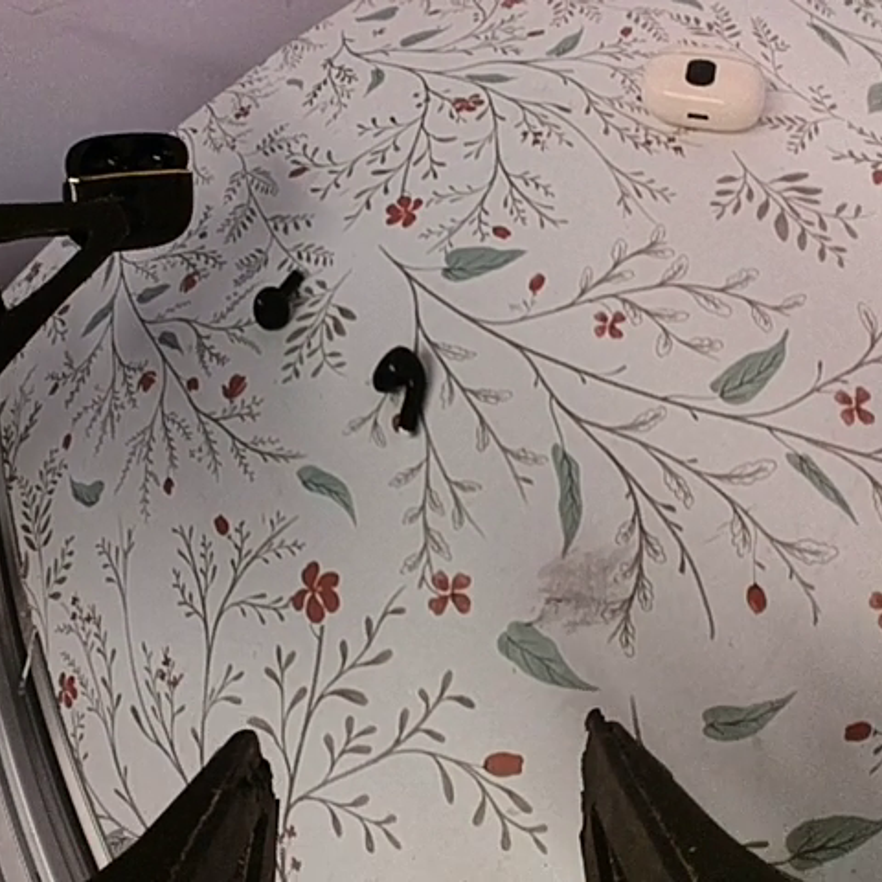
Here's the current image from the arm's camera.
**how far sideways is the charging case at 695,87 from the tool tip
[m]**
right: 0.111 m

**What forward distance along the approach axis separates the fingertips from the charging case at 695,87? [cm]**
18.5 cm

